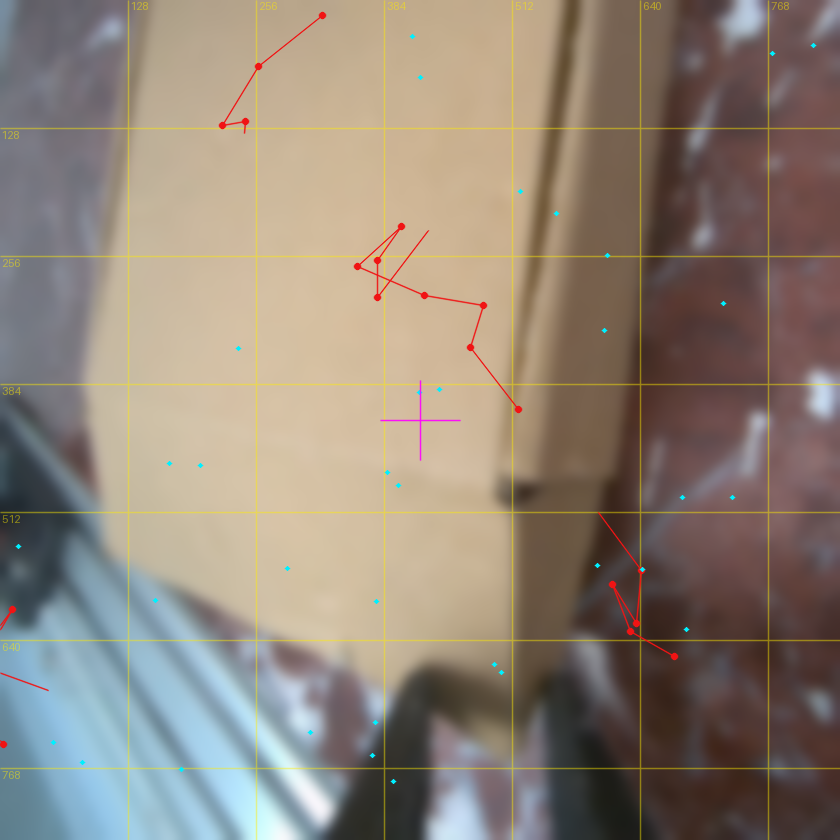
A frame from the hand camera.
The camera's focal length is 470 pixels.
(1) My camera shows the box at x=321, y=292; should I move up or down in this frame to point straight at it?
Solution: It has to go up to point at the box at x=321, y=292.
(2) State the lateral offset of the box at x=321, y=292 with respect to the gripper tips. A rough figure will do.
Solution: Probably 3 centimeters left.
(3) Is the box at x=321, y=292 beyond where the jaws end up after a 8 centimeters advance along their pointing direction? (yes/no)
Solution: no
